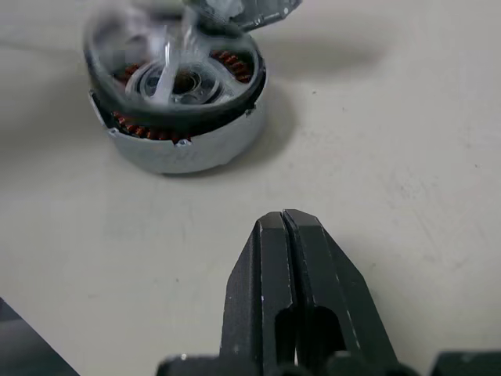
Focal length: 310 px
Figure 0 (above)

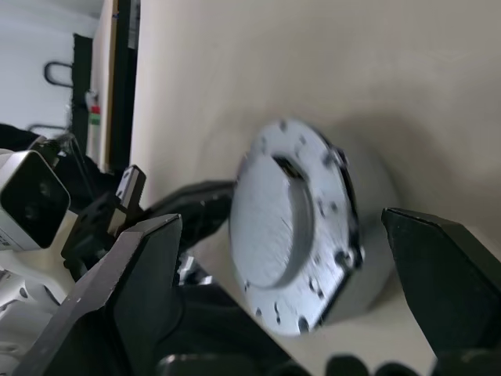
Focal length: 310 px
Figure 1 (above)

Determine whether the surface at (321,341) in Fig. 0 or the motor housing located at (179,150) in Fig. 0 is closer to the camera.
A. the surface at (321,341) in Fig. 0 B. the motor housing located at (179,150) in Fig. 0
A

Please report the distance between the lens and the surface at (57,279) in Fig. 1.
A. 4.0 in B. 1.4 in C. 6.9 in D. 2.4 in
C

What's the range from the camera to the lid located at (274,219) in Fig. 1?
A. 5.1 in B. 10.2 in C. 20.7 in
A

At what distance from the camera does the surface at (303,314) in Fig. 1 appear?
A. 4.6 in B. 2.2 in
A

